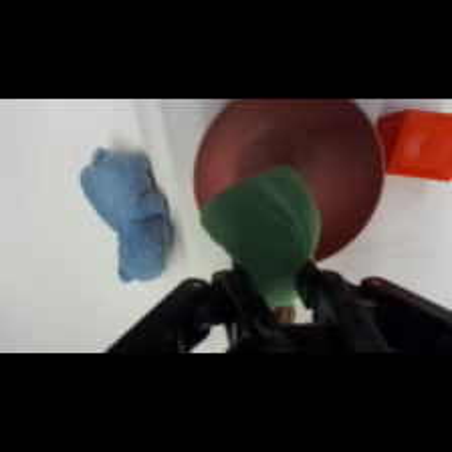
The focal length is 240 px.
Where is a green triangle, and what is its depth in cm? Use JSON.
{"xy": [265, 231], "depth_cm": 14.1}
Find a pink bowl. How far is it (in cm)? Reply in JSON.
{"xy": [313, 152], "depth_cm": 27.1}
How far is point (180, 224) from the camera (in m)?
0.321
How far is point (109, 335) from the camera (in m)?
0.390
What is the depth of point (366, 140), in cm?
21.9
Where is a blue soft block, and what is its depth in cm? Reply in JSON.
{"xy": [130, 208], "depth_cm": 27.3}
